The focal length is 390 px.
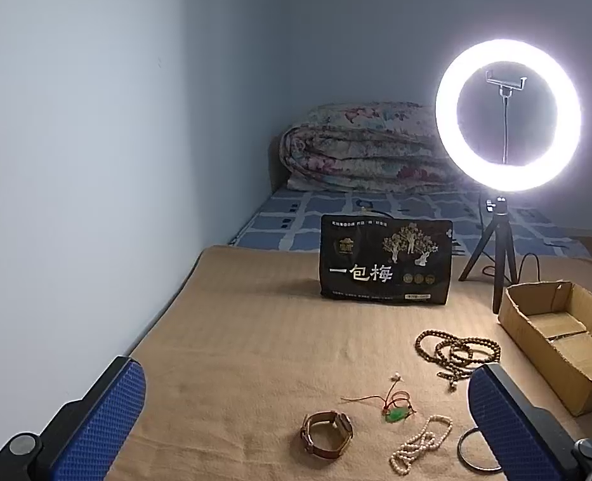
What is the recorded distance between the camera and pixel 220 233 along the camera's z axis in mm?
994

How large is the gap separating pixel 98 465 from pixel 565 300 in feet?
2.497

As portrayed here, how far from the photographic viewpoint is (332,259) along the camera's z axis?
2.298ft

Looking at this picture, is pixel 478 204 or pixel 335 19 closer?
pixel 478 204

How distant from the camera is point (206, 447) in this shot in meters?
0.401

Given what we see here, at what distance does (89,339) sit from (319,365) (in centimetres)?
33.3

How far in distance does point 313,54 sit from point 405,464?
1.792 m

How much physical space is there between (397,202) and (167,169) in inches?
33.55

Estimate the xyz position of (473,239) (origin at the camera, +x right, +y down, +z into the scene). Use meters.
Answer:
(0.487, -0.005, 1.002)

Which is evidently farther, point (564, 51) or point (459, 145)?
point (564, 51)

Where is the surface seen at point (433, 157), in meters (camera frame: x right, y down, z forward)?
(0.509, -0.311, 1.376)

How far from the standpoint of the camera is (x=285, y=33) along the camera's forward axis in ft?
5.135

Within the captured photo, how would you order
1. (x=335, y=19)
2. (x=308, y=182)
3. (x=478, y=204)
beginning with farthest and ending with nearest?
(x=335, y=19)
(x=308, y=182)
(x=478, y=204)

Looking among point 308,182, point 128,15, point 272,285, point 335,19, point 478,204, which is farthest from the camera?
point 335,19

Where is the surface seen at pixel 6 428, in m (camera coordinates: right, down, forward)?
(-0.329, 0.208, 0.312)

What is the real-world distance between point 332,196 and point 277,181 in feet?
0.820

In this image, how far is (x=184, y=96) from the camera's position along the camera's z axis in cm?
74.5

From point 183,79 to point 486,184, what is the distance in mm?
619

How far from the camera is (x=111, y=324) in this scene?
0.542 meters

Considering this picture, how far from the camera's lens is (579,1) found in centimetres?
135.8

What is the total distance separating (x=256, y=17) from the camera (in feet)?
3.796

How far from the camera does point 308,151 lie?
1419 millimetres

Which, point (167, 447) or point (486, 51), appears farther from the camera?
point (486, 51)
